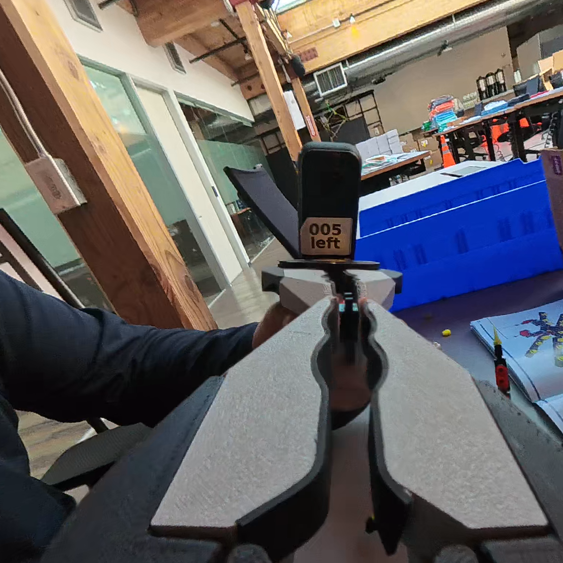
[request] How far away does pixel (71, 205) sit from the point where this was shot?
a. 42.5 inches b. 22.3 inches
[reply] a
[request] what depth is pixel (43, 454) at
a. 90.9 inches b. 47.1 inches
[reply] a
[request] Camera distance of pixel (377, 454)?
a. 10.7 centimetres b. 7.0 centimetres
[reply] b
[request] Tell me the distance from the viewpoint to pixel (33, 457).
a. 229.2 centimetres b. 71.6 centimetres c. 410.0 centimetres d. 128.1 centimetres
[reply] a
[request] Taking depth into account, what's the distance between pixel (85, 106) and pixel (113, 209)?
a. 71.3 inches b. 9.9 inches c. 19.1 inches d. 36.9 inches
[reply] b
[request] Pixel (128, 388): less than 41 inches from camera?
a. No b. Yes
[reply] b
